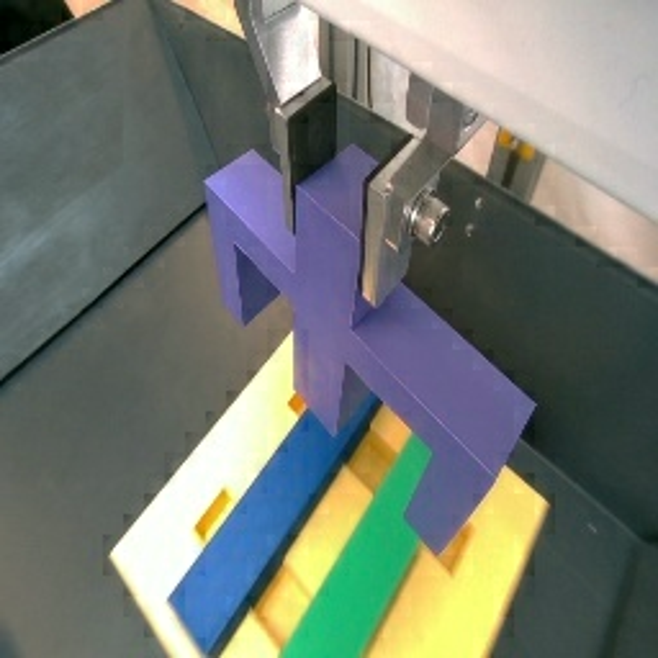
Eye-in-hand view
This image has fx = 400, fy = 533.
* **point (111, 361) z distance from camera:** 426 millimetres
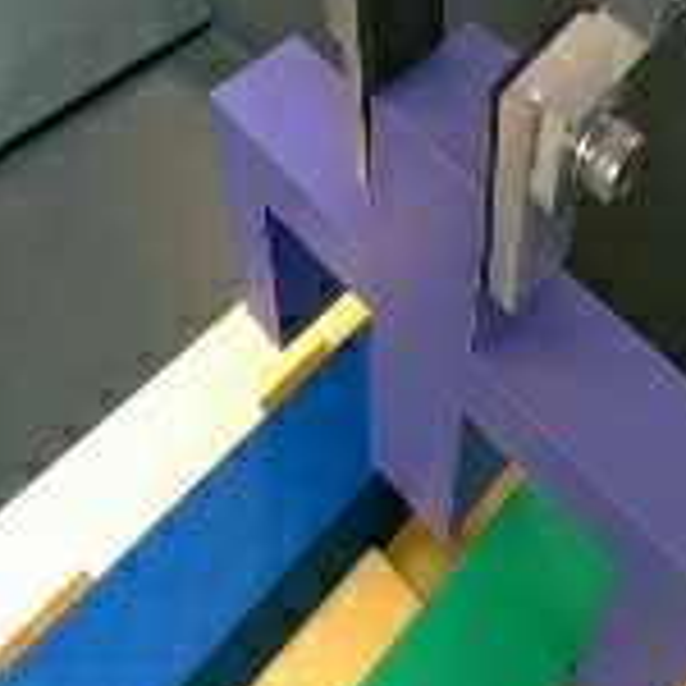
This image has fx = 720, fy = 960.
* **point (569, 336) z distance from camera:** 155 millimetres
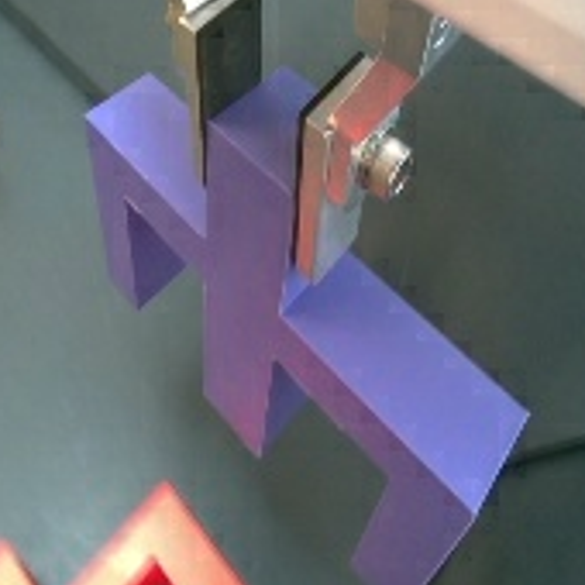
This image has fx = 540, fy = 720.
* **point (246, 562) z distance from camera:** 257 millimetres
